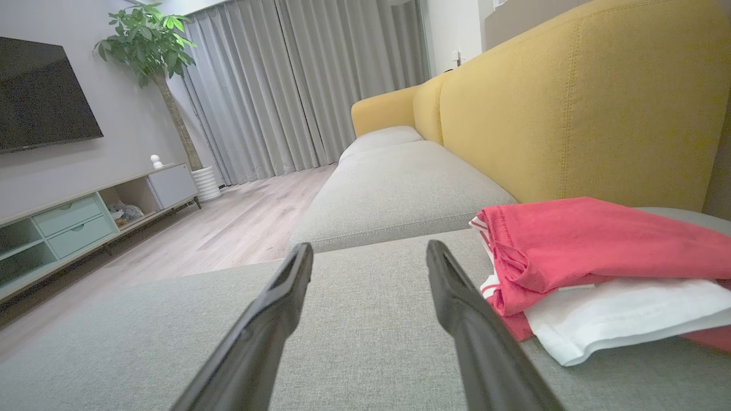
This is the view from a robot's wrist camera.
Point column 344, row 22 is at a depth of 126.4 in.
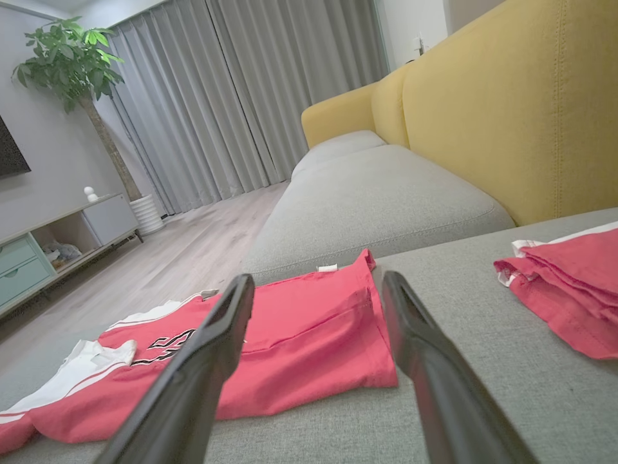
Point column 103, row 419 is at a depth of 10.5 in.
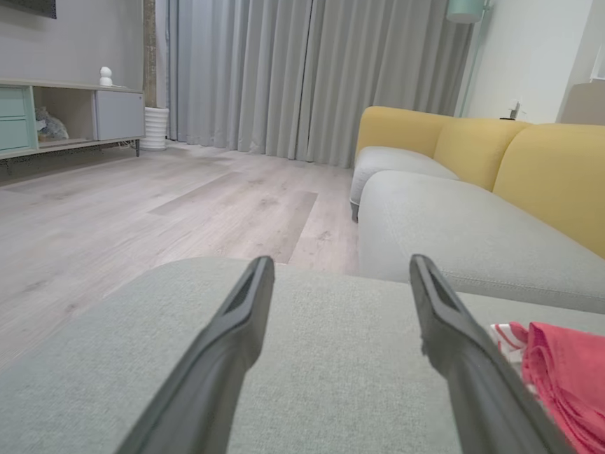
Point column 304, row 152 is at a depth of 150.1 in.
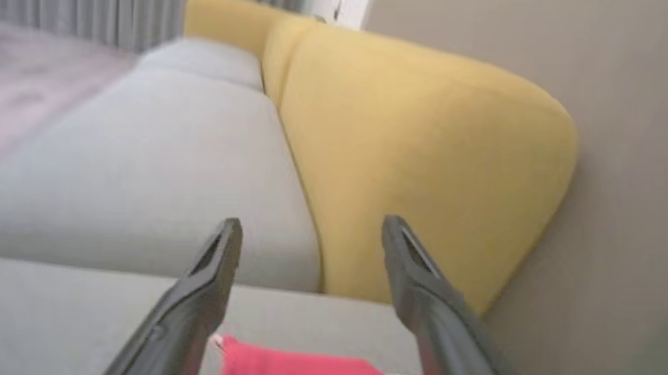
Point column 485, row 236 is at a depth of 21.5 in.
